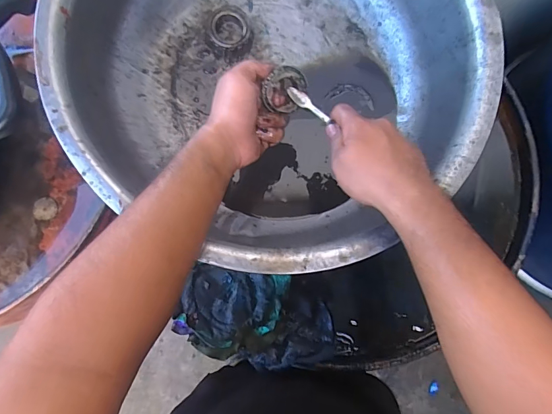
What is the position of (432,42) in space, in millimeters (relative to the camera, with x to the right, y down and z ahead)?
(215, -227, 516)

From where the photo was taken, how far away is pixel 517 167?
560 millimetres

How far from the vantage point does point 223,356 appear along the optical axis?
0.442 meters

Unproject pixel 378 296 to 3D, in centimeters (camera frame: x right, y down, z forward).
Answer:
(15.1, 13.2, 54.9)

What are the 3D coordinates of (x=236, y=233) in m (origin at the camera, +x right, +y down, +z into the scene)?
(-0.052, 0.034, 0.481)

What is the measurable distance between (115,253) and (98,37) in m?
0.334

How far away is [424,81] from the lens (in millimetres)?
532

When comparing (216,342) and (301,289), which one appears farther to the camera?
(301,289)

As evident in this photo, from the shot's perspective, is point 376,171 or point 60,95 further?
point 60,95

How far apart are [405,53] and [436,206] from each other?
33.7cm

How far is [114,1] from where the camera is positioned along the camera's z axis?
1.590ft

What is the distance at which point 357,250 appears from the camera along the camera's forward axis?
0.393 metres

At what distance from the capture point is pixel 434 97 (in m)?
0.515

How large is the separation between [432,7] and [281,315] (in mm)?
457

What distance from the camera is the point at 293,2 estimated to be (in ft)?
1.932

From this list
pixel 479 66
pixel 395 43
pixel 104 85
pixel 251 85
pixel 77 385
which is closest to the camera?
pixel 77 385

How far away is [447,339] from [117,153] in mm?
396

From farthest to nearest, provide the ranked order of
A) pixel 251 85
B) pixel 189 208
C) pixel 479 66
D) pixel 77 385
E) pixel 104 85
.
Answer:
1. pixel 104 85
2. pixel 479 66
3. pixel 251 85
4. pixel 189 208
5. pixel 77 385

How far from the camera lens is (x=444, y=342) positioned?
0.315 m

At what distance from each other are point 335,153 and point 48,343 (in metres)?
0.291

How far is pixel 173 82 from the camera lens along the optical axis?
56.0 centimetres

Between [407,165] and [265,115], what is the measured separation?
170mm

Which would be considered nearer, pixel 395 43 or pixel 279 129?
pixel 279 129
